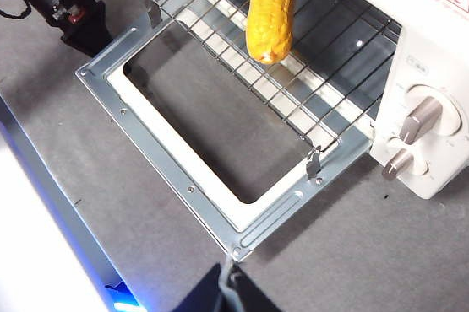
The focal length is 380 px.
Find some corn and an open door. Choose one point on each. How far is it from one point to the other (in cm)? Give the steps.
Corn: pixel (269, 27), depth ≈ 31.2 cm
Open door: pixel (204, 205), depth ≈ 36.5 cm
Difference across the image ≈ 15.7 cm
Depth difference = 36.5 − 31.2 = 5.3 cm
Straight-line distance = √(difference across the image² + depth difference²) = √(15.7² + 5.3²) = 16.6 cm
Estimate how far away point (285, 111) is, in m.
0.402
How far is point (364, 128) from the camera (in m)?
0.343
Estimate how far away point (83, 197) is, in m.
0.442
